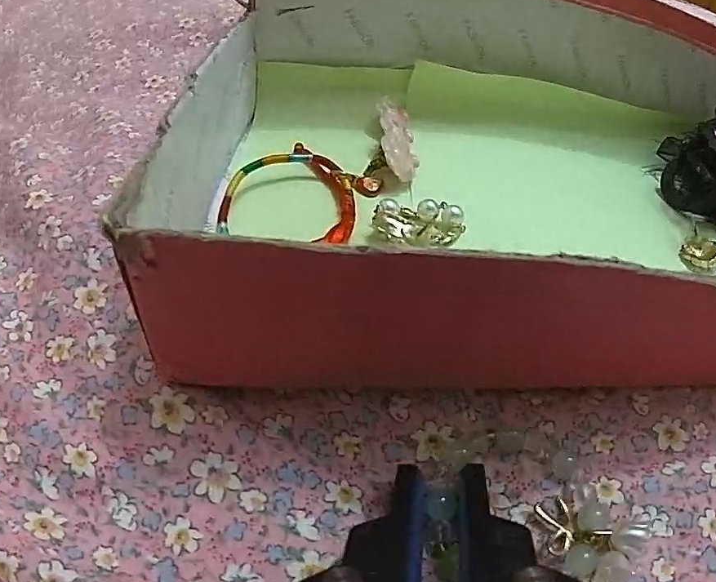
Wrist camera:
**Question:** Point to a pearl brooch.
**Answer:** x=420, y=223

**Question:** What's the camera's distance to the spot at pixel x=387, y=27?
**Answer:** About 20.1 cm.

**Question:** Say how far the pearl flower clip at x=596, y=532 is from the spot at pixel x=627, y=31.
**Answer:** About 21.5 cm.

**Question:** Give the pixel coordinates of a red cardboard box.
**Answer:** x=527, y=338

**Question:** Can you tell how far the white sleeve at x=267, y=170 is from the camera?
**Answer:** No white sleeve in view.

